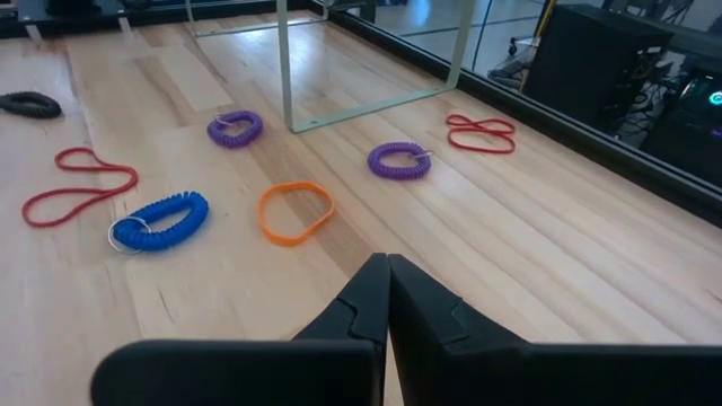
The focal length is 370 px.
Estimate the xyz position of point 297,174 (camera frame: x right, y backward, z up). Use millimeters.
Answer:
(-49, -301, 25)

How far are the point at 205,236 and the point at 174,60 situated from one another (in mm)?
332

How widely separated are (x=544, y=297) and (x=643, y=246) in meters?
0.105

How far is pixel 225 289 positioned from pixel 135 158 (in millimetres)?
166

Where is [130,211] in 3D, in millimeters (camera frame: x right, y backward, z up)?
(-160, -256, -5)

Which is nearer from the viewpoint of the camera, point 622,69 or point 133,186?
point 133,186

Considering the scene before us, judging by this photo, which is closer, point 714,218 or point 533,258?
point 533,258

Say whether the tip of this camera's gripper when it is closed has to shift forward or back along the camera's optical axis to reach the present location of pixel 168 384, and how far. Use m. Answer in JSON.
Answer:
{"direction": "back", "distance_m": 0.075}

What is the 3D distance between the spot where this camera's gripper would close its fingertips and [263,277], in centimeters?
13.3

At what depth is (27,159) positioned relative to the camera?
29.3cm

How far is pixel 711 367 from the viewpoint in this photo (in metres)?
0.034

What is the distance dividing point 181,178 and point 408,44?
370mm

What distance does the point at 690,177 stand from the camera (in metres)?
0.304

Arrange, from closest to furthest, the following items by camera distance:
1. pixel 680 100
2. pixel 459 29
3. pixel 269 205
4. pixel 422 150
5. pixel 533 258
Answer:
pixel 533 258
pixel 269 205
pixel 422 150
pixel 459 29
pixel 680 100

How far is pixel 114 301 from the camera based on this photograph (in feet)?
0.664

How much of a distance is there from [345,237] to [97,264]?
0.504 ft

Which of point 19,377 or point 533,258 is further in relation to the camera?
point 533,258

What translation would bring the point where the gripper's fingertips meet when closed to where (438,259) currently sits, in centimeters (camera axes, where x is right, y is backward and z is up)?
(4.3, -13.1, -1.8)

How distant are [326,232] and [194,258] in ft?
0.281

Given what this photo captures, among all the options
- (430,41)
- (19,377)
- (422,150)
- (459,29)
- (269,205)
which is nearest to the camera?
(19,377)

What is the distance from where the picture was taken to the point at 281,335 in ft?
0.637

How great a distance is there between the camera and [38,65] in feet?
1.392

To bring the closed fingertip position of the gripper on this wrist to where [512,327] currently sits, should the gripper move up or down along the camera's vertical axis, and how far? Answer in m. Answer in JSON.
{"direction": "down", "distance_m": 0.051}

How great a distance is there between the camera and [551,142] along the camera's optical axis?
14.54 inches

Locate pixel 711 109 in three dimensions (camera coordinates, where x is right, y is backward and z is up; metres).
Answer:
(1.693, -1.735, 0.455)

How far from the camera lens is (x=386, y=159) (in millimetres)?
322

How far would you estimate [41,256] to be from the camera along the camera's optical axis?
22.1 cm
